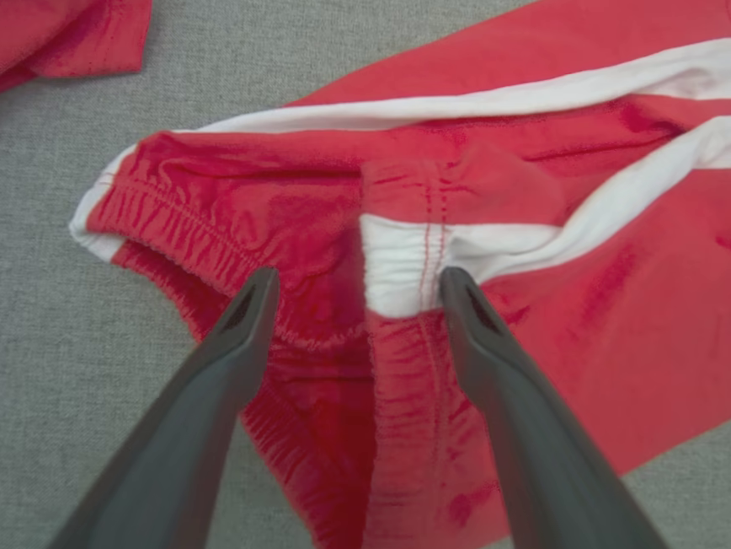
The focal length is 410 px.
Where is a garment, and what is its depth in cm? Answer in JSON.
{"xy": [600, 153], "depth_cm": 16.6}
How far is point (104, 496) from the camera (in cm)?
5.5
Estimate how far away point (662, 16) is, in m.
0.177
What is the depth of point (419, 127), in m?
0.151
